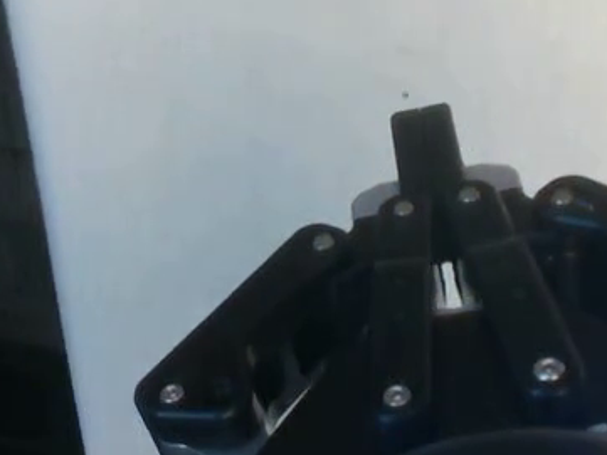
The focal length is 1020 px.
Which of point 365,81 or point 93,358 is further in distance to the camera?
point 93,358

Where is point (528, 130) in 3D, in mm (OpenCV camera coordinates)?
(91, -39, 420)

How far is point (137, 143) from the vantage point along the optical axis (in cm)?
46.4

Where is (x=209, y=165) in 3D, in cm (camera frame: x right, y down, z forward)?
(-4.2, -2.8, 46.2)

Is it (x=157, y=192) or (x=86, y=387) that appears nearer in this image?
(x=157, y=192)

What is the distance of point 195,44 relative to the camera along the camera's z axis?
434 millimetres

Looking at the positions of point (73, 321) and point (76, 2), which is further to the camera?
point (73, 321)

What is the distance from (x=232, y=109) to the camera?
17.53 inches

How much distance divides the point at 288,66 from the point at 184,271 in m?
0.120

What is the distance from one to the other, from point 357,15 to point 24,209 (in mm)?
1196

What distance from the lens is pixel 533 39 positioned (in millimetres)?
402

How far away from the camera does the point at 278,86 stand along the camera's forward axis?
1.427ft

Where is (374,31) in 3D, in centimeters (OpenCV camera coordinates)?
(2.8, -7.8, 41.4)

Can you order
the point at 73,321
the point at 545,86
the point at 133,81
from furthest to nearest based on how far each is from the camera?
the point at 73,321
the point at 133,81
the point at 545,86

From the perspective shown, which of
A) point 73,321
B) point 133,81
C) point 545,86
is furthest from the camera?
point 73,321

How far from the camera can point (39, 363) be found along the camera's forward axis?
1670 mm

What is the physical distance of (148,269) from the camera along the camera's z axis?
497mm

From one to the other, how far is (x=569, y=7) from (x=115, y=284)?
0.250m

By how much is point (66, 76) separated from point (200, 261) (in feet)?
0.341

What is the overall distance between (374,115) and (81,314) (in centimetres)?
19.2

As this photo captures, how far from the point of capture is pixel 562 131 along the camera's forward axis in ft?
1.369

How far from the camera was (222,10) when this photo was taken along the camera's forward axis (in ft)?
1.392

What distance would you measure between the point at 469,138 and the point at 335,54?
0.065 meters
